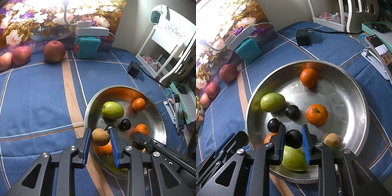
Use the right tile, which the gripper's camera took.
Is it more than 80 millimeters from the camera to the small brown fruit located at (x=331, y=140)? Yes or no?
yes

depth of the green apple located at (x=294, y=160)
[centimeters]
Somewhere near 11.4 centimeters.

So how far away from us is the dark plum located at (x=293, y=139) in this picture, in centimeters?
10.7 centimeters or so.

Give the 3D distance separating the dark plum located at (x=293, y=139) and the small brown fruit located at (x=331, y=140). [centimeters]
Estimated: 6.4 centimeters.

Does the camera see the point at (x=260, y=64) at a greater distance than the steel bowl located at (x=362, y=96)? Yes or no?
yes

